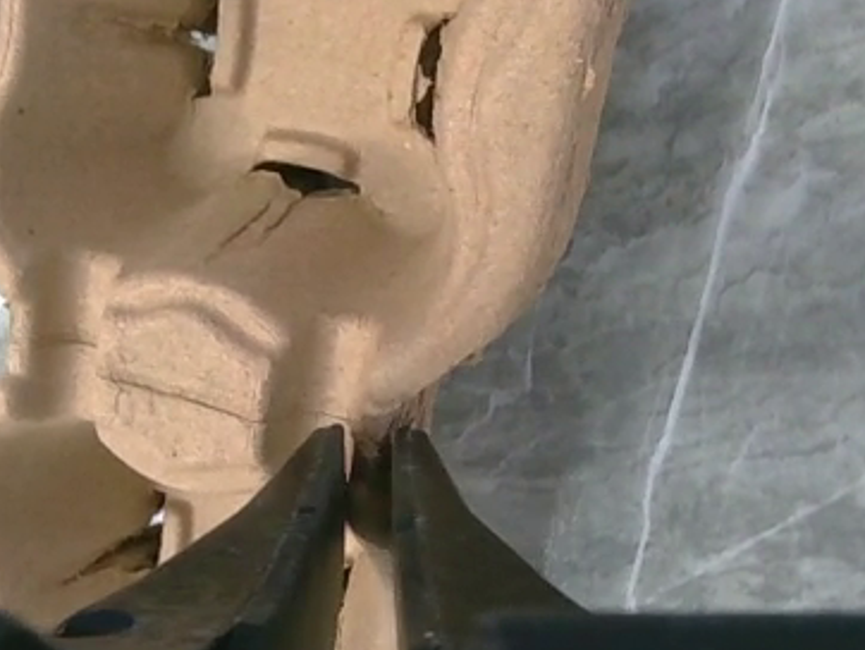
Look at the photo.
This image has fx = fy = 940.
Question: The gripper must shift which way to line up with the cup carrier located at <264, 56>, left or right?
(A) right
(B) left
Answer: B

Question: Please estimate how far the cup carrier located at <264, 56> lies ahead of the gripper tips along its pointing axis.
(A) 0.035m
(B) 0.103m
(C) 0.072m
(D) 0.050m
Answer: C

